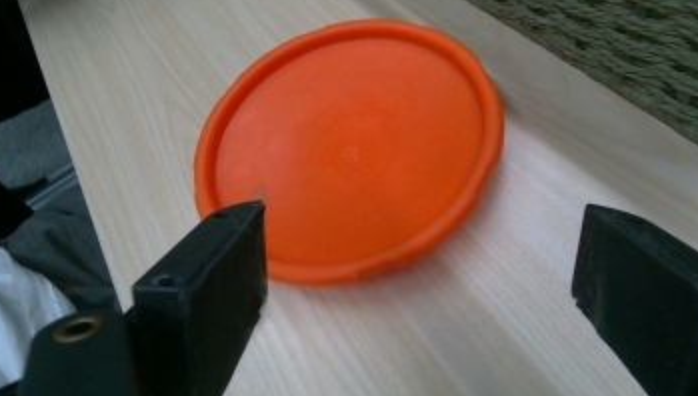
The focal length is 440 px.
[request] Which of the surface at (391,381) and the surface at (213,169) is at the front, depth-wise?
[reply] the surface at (391,381)
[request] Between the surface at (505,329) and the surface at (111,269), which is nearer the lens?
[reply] the surface at (505,329)
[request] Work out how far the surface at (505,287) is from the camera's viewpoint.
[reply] 17.0 cm
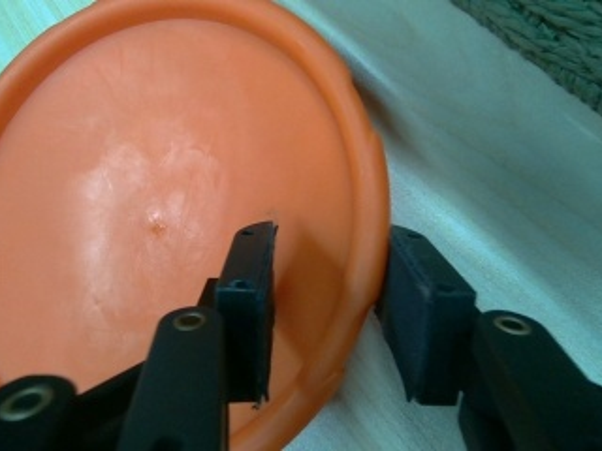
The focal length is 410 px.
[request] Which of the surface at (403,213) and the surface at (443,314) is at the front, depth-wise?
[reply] the surface at (443,314)
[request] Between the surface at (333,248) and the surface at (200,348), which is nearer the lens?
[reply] the surface at (200,348)
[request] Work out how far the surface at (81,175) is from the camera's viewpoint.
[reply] 12.2 cm
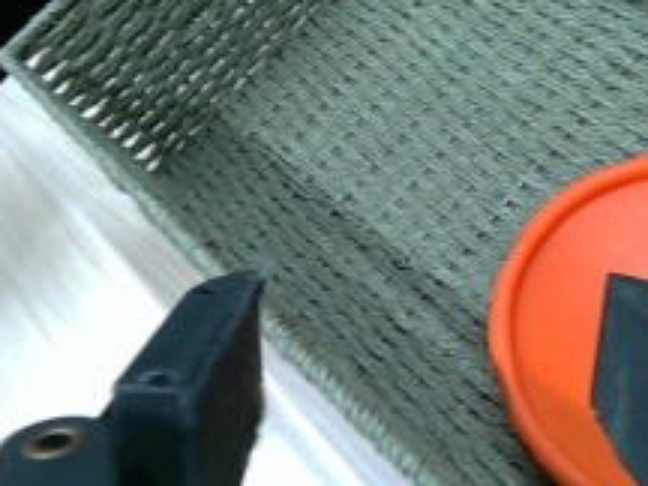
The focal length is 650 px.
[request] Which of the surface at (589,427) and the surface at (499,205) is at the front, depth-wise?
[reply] the surface at (589,427)
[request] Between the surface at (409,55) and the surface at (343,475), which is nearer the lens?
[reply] the surface at (343,475)
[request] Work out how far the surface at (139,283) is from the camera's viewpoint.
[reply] 38.2 cm
